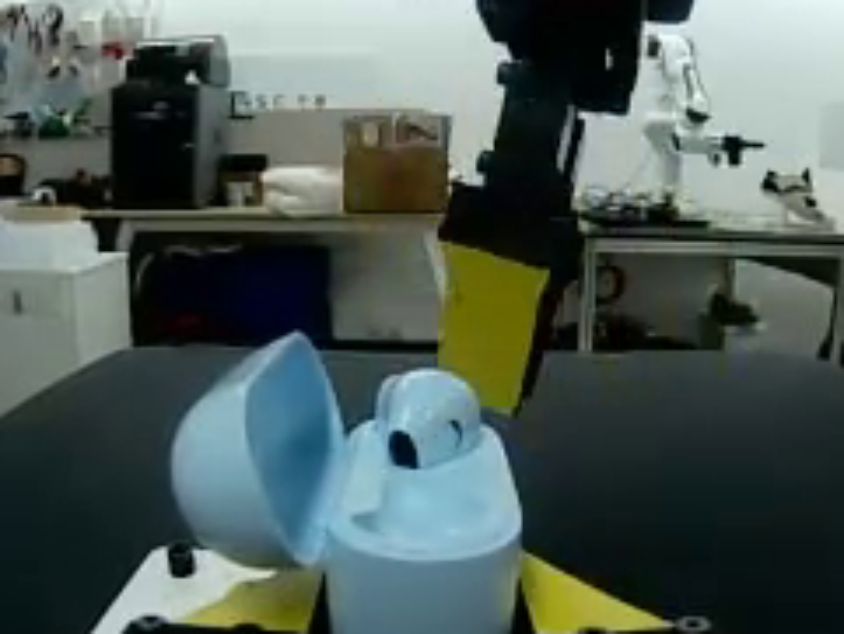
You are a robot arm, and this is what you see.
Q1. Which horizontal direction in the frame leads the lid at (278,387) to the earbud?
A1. right

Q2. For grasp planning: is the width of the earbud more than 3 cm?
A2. no

